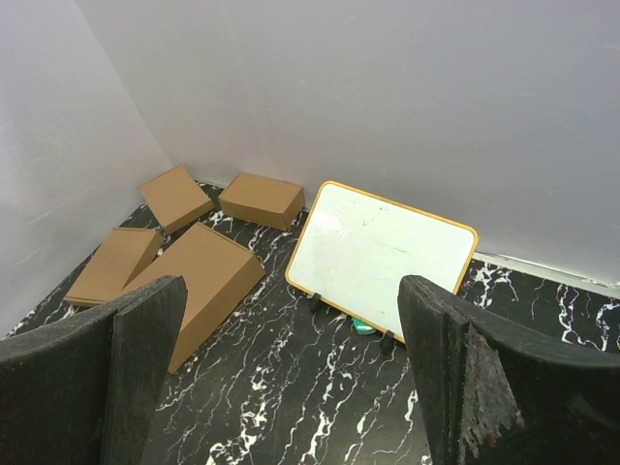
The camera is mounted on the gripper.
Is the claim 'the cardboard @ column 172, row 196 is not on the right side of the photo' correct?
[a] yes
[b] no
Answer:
[a] yes
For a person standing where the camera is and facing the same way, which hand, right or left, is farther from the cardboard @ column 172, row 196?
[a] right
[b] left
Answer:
[a] right
